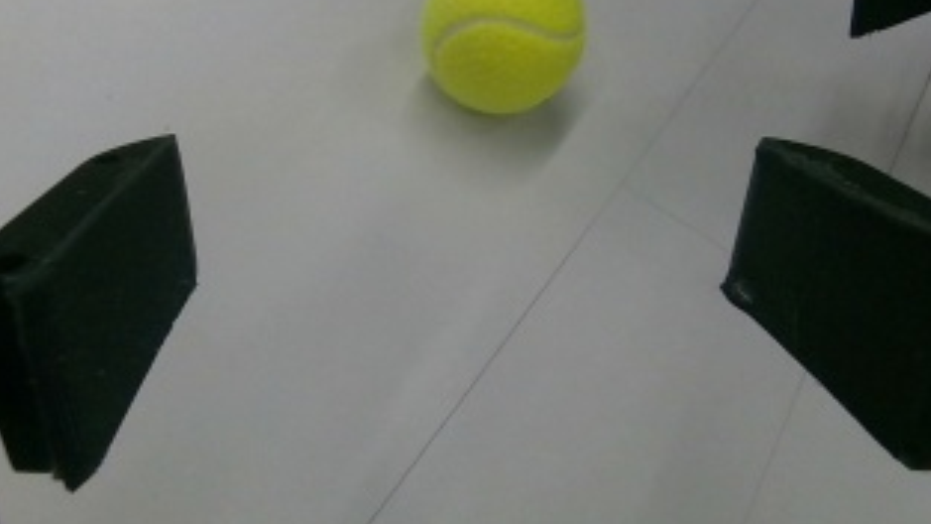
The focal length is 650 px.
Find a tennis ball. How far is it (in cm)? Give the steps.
Location: (504, 13)
Opposite edges: (423, 28), (584, 28)
Size in pixels = 584 - 423 = 161 px
Actual size: about 6.2 cm
Distance from the camera = focal length * actual size / size in pixels = 650 * 6.2 / 161 = 25.0 cm
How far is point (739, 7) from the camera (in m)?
0.348
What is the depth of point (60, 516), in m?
0.177
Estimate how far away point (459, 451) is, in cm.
20.0
